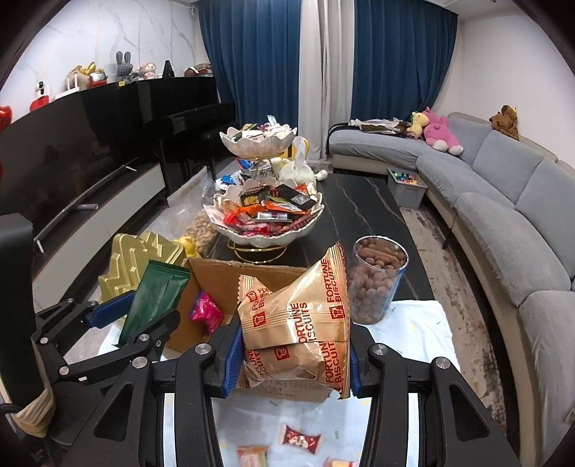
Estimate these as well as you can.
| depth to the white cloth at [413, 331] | 36.2 cm |
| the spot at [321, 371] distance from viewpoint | 7.9 cm |
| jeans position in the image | Not in frame |
